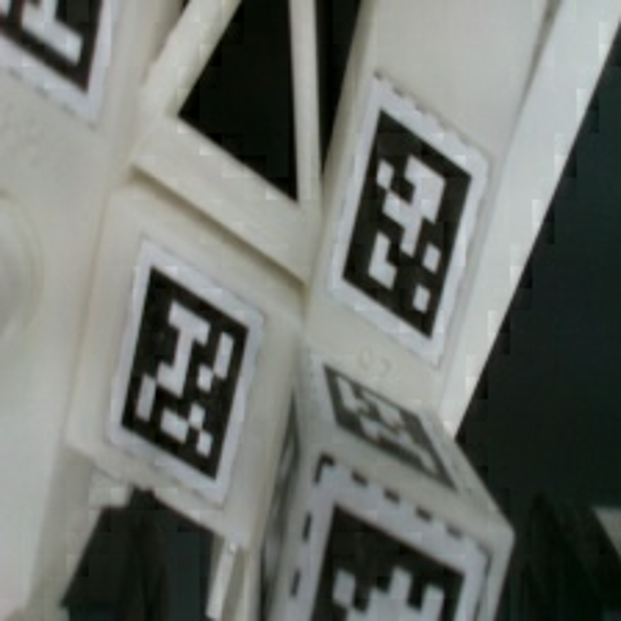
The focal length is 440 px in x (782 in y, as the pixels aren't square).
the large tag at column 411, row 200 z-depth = 9 cm
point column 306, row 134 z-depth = 9 cm
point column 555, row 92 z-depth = 15 cm
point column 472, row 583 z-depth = 6 cm
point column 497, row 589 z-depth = 6 cm
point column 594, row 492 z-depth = 18 cm
